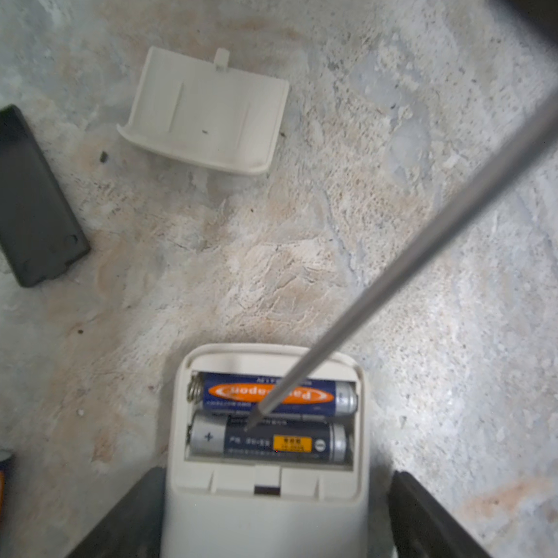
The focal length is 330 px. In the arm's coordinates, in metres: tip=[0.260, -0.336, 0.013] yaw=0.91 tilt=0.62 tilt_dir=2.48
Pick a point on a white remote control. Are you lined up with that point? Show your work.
White remote control: pixel (262, 520)
Where the gripper would land if lowered straight down: (276, 484)
Gap right in the image ≈ -0.004 m
Gap up in the image ≈ -0.005 m
Image right, in the arm's axes = (cos(yaw), sin(yaw)) = (cos(0.91), sin(0.91)) = (0.614, 0.790)
Image up, in the arm's axes = (-sin(yaw), cos(yaw)) = (-0.790, 0.614)
Move = gap right · image right + gap up · image up = -0.004 · (0.614, 0.790) + (-0.005) · (-0.790, 0.614) = (0.001, -0.006) m
New position = tip + move = (0.260, -0.336) + (0.001, -0.006) = (0.261, -0.342) m
Distance to move = √(0.001² + (-0.006)²) = 0.006 m
Lined up (within 0.02 m)? 0.006 < 0.02, so yes
